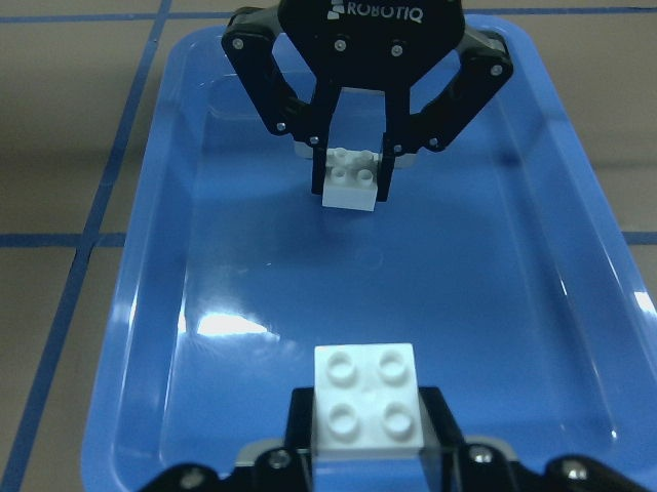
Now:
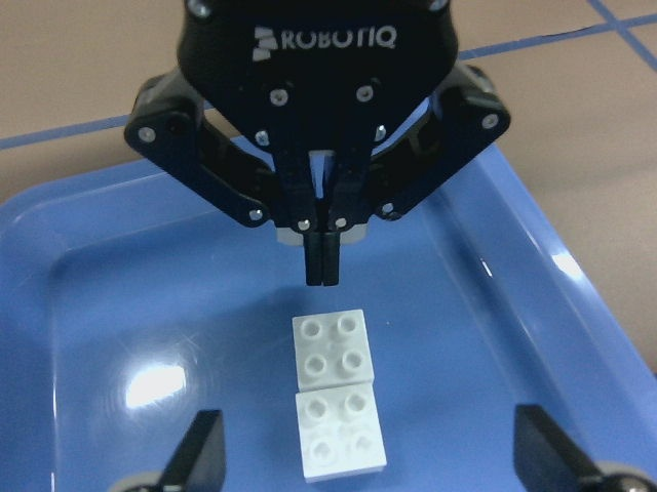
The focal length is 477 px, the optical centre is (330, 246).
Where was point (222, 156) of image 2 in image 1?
moved
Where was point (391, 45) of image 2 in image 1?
moved
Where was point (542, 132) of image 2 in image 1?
[610, 73]
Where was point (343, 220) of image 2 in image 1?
moved
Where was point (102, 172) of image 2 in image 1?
hidden
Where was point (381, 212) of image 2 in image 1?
moved
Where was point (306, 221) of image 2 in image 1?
moved
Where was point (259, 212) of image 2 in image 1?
moved
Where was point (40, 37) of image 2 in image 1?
out of view
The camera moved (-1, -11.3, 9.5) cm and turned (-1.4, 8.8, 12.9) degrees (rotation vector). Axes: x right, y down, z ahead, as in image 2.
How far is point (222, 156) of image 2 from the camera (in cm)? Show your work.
Same point in image 1: it moved, so can't triangulate
Depth by eye ≈ 17.3 cm
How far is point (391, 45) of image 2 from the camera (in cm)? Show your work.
Same point in image 1: it moved, so can't triangulate
Depth by eye ≈ 12.5 cm
